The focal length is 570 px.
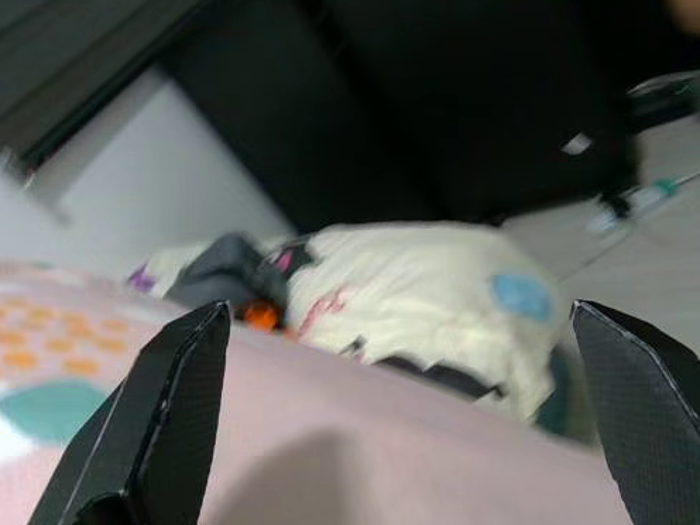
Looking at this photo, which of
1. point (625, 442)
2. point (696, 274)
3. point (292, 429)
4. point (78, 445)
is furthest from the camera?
point (696, 274)

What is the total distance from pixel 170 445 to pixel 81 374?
0.279ft

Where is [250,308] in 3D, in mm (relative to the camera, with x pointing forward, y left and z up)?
(735, 127, -59)

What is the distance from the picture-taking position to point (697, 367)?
0.283ft

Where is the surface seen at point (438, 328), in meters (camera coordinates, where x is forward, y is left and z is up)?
(0.546, -0.084, -0.063)

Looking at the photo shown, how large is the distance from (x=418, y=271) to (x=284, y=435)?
18.27 inches

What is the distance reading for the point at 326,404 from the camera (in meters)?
0.175

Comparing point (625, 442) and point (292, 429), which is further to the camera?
point (292, 429)

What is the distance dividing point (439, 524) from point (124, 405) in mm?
95

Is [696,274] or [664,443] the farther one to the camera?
[696,274]

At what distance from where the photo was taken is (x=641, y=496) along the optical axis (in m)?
0.090

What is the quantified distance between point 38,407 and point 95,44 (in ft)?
3.965

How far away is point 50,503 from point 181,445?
1.9 centimetres

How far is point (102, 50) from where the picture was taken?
115.9 centimetres

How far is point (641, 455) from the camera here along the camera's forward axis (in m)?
0.090

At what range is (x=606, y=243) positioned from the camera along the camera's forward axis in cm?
101.4

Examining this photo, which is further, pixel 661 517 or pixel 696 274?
pixel 696 274

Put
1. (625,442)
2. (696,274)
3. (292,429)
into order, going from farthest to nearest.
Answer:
(696,274)
(292,429)
(625,442)

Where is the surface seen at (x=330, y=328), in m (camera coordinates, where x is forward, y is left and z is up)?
(0.631, 0.021, -0.072)

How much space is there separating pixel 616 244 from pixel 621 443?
988mm

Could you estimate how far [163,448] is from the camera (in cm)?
7.8

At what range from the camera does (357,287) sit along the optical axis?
0.654 m

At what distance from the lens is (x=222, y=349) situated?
107 millimetres
